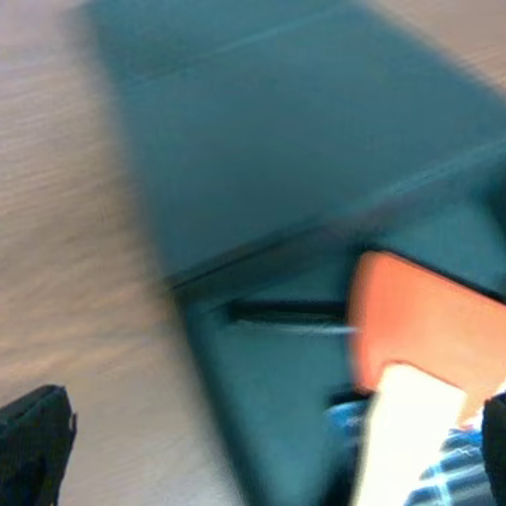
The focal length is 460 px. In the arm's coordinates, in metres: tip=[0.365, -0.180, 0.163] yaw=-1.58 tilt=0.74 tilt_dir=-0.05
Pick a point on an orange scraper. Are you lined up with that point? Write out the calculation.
Orange scraper: at (440, 342)
Where the gripper would land, going straight down: (266, 397)
Gap right in the picture ≈ 0.091 m
Gap up in the picture ≈ 0.029 m
Picture right, in the arm's axes = (cos(yaw), sin(yaw)) = (cos(-1.58), sin(-1.58)) = (-0.009, -1.000)
Picture up, in the arm's axes = (-sin(yaw), cos(yaw)) = (1.000, -0.009)
Move = gap right × picture right + gap up × picture up = 0.091 × (-0.009, -1.000) + 0.029 × (1.000, -0.009) = (0.028, -0.091) m
Target = tip + move = (0.365, -0.180) + (0.028, -0.091) = (0.393, -0.271) m
Distance to move = √(0.028² + (-0.091)²) = 0.095 m
Lined up (within 0.02 m)? 0.095 ≥ 0.02, so no
